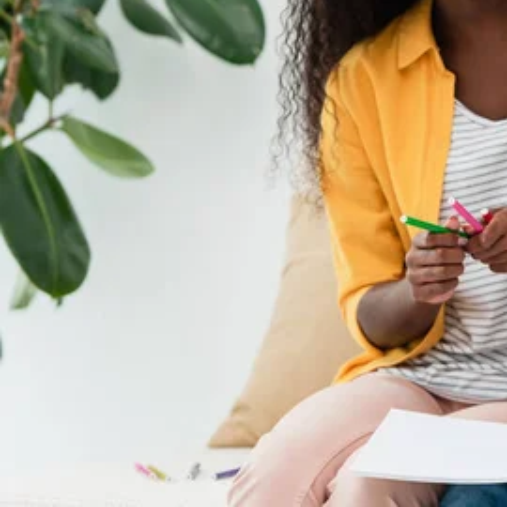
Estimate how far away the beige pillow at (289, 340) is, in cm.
363.2
